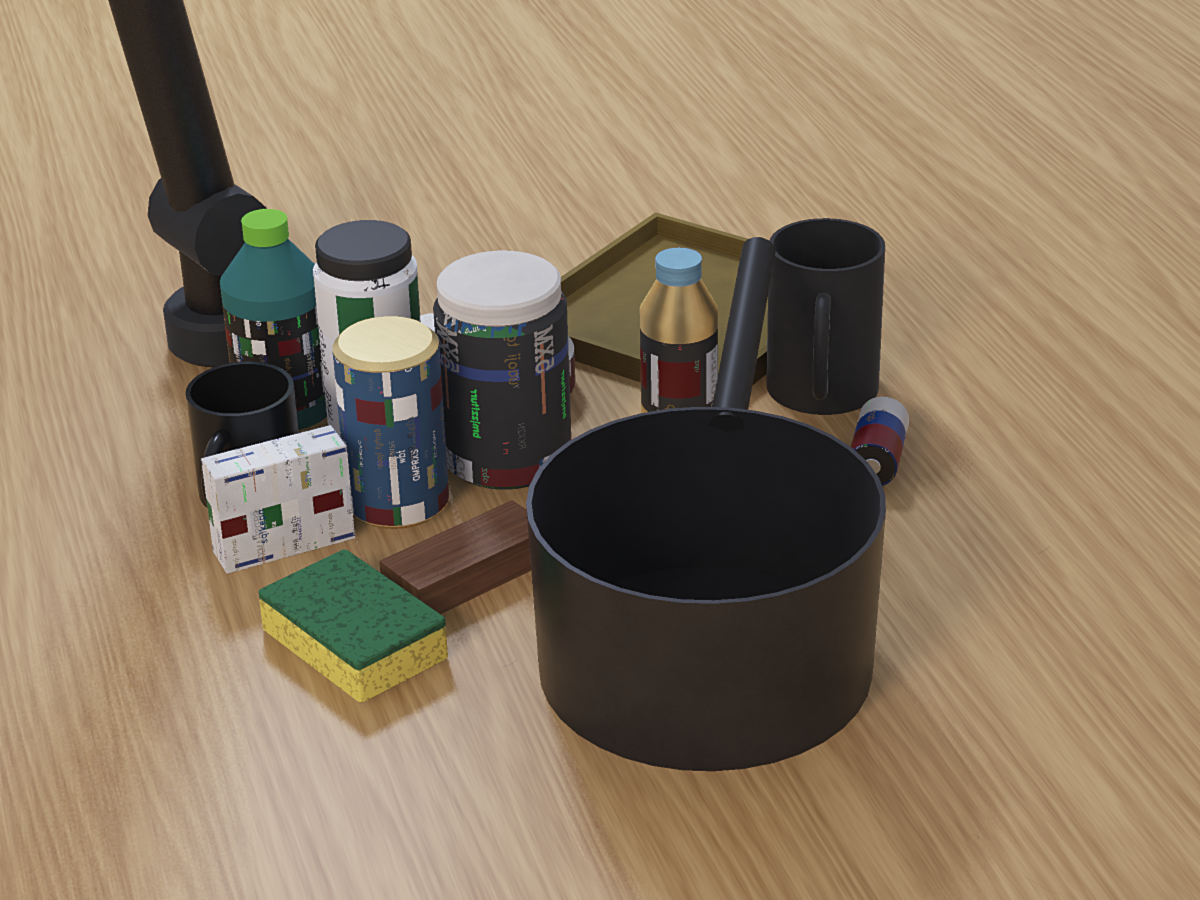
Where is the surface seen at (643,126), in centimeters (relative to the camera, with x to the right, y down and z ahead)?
(3.7, -27.5, 203.7)

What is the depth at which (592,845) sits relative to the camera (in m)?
1.262

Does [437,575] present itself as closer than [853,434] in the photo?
Yes

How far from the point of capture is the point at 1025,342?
67.21 inches

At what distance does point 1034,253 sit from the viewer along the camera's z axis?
5.982ft

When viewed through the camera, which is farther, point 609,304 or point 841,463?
point 609,304

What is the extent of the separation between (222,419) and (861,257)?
0.451 m

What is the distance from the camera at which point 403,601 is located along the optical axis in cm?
140.3

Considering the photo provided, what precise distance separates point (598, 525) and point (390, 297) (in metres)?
0.227

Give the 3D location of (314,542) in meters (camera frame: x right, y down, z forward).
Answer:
(-0.179, 0.058, 1.500)

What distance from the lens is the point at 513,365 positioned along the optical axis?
1.503 metres

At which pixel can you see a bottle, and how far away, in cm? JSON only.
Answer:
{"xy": [678, 335], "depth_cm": 156.4}

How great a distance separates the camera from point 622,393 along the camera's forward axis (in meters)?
1.659

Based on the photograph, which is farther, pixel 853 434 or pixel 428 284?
pixel 428 284

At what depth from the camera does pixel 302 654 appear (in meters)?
1.401

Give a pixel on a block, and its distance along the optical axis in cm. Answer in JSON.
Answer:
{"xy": [464, 559], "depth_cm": 144.7}

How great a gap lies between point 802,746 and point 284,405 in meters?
0.413

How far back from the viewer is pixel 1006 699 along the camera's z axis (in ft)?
4.461

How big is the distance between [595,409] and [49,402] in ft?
1.249
